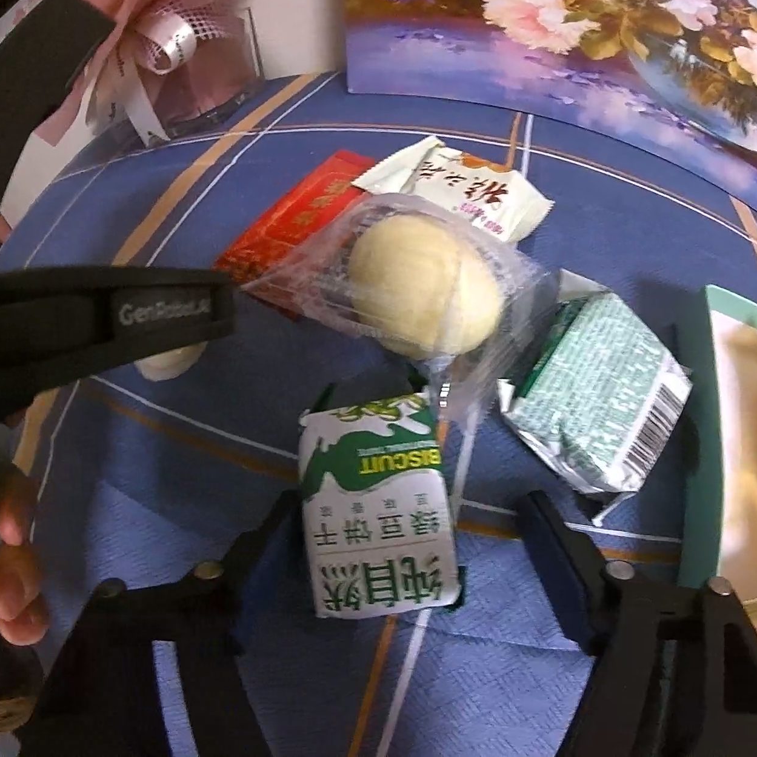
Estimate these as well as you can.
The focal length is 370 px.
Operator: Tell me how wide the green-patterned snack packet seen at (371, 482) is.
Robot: 40 mm
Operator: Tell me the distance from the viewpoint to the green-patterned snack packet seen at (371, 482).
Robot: 98 mm
